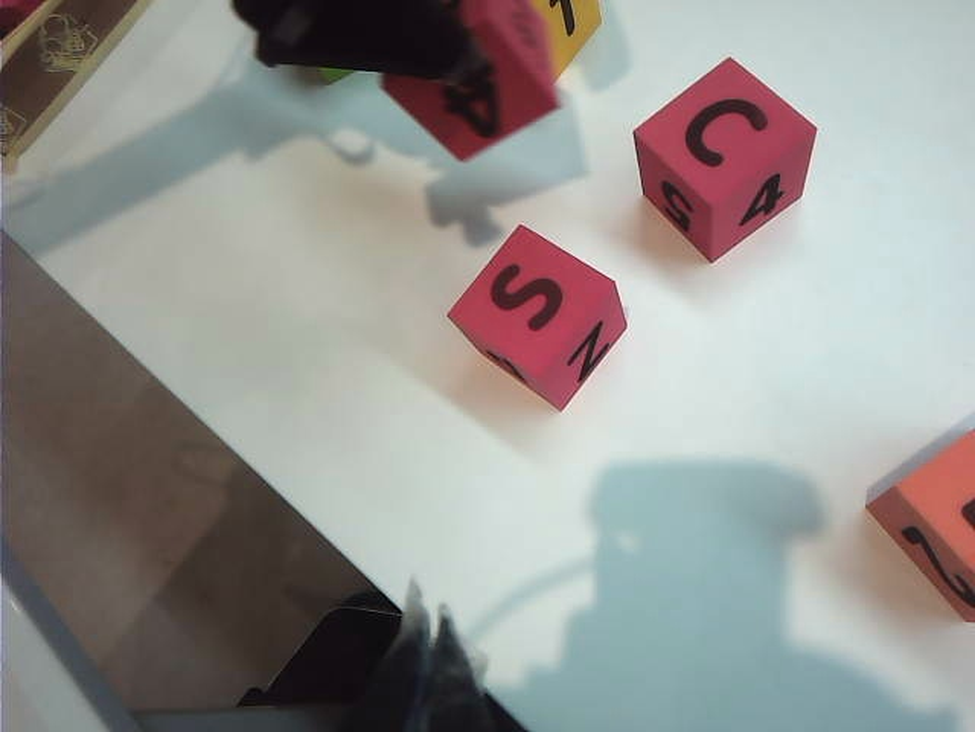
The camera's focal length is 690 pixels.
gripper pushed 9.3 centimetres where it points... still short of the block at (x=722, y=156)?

Yes.

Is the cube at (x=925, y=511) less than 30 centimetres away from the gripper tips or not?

Yes.

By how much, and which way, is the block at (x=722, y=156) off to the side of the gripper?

Right by 9.4 centimetres.

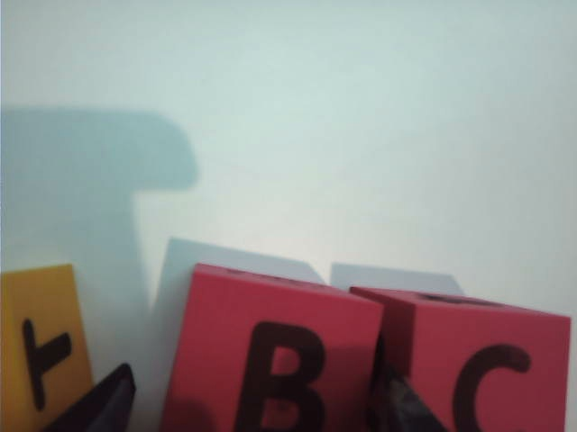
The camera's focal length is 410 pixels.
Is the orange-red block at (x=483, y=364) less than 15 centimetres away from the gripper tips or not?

Yes.

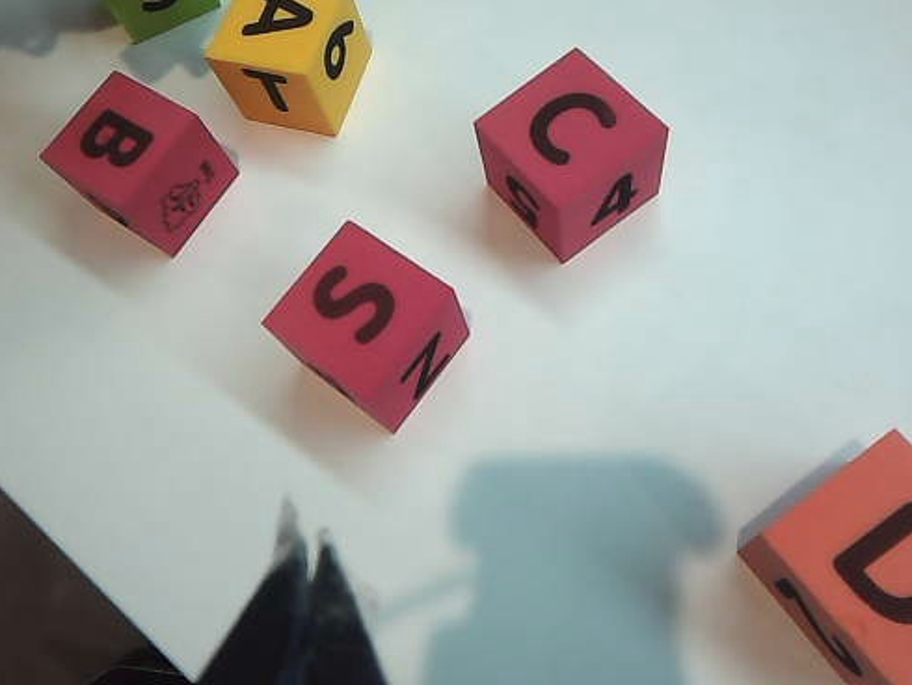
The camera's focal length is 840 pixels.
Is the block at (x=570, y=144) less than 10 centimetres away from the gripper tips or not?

No.

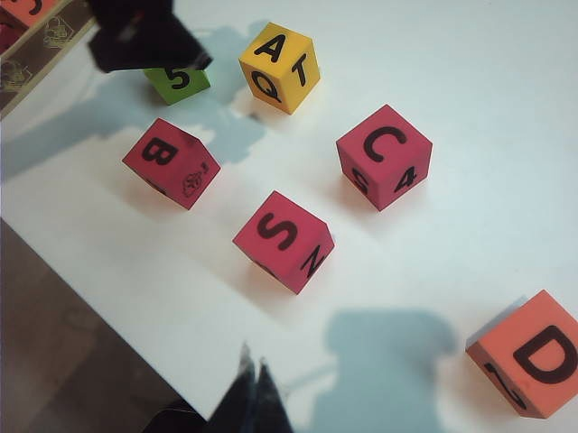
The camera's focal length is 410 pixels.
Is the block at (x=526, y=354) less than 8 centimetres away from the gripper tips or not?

No.

